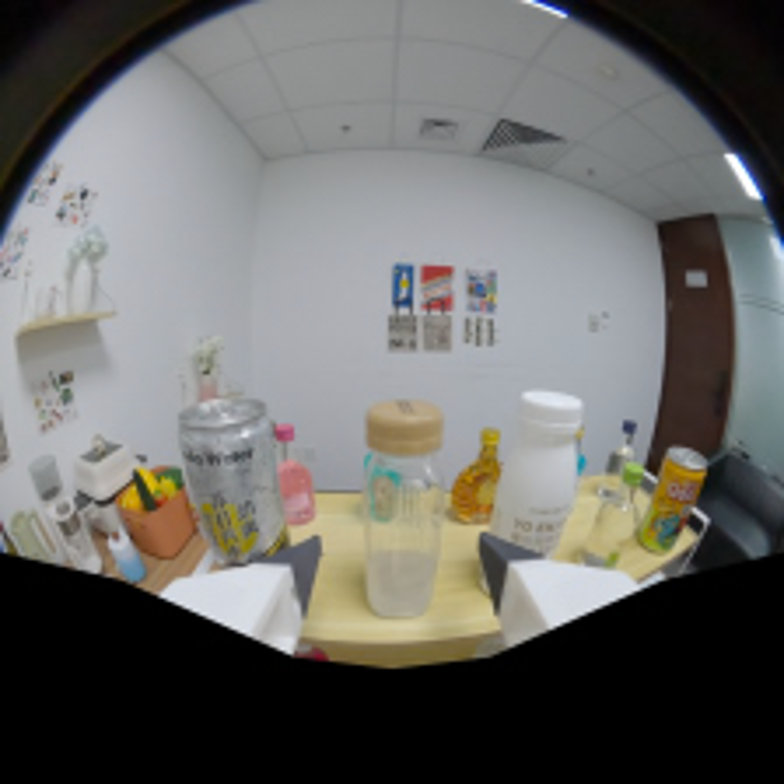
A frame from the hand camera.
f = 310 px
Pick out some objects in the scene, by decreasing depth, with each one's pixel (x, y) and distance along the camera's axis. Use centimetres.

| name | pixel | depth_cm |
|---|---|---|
| white flower vase | [208, 383] | 122.8 |
| orange basket | [166, 530] | 50.1 |
| amber glass bottle | [474, 491] | 26.9 |
| pink bottle | [295, 481] | 26.6 |
| clear bottle with green cap | [617, 519] | 16.6 |
| white plastic bottle | [537, 488] | 15.3 |
| clear bottle with tan lid | [404, 495] | 14.1 |
| silver soda can | [225, 446] | 12.7 |

